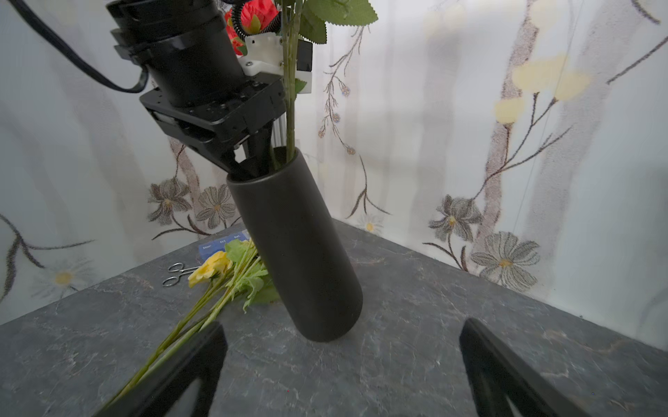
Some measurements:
Question: Within 3.5 cm, is the end effector aimed at the black vase located at (284, 212)? True or false?
Answer: False.

Question: What's the vertical misalignment between the gripper heading and the big green leaf located at (353, 18), seen in the wrist cam, in centimeters?
Answer: 13.8 cm up in the tool frame.

Question: Along the approach direction, how far must the gripper still advance to reach the black vase located at (284, 212), in centimeters?
Answer: Roughly 12.4 cm.

Question: Tell me whether the jaws would still fall short of the big green leaf located at (353, 18) once pushed 10 cm along their axis. True or false?
Answer: True.

Question: What side-to-side motion aligns the claw with the big green leaf located at (353, 18), in centimeters?
Answer: Looks like 1.3 cm right.

